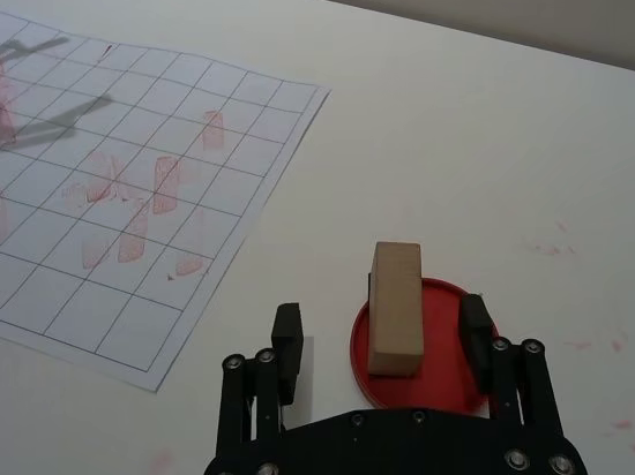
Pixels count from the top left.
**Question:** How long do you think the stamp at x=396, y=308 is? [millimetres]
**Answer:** It's 53 millimetres long.

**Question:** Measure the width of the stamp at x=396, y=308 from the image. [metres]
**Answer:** Close to 0.021 metres.

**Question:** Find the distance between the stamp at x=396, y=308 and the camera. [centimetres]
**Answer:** I'd estimate 17.2 centimetres.

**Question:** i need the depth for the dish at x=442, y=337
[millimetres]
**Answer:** Roughly 198 millimetres from the viewpoint.

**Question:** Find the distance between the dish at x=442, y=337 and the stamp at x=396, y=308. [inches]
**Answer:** Around 1.5 inches.

